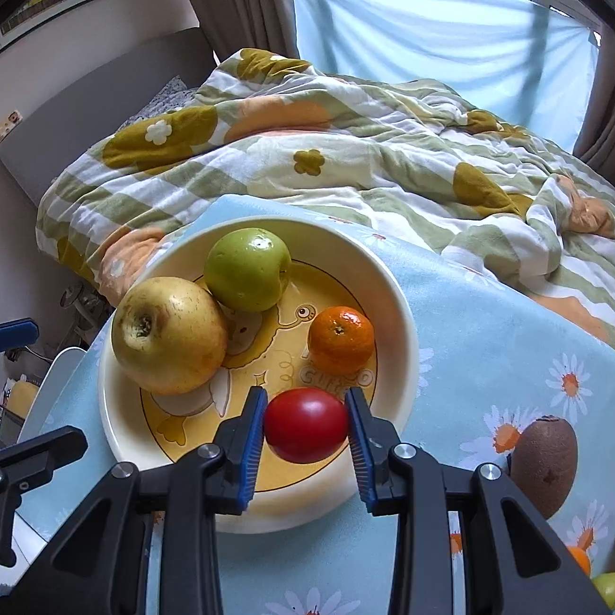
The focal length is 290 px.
Q: If the photo were rotated 360 degrees, which side would the cloth @ <515, 355> end up on, left or right?
A: right
Q: To stop the red tomato @ <306, 423> from being pushed sideways into the yellow apple @ <168, 333>, which side of the red tomato @ <306, 423> should a stopper go on, left or right, as the camera sees it?
A: left
Q: If this shot were printed on clear film and looked at from the back, would the yellow apple @ <168, 333> appear on the right or left of the red tomato @ <306, 423>?
A: right
Q: Reading the picture downward from its upper edge, which comes last, the green apple @ <249, 269> or the red tomato @ <306, 423>?
A: the red tomato
